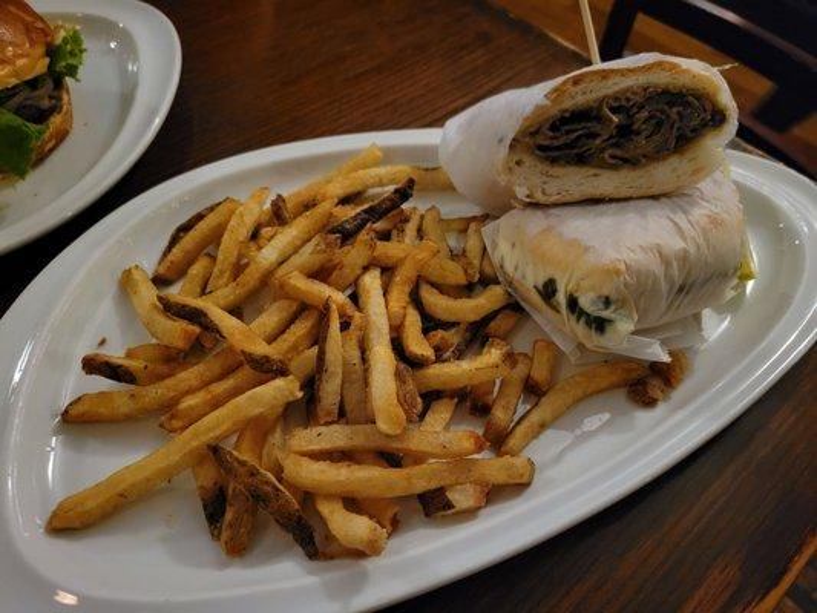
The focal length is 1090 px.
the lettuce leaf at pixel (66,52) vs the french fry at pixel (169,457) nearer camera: The french fry
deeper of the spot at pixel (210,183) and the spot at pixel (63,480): The spot at pixel (210,183)
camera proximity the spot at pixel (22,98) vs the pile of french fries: The pile of french fries
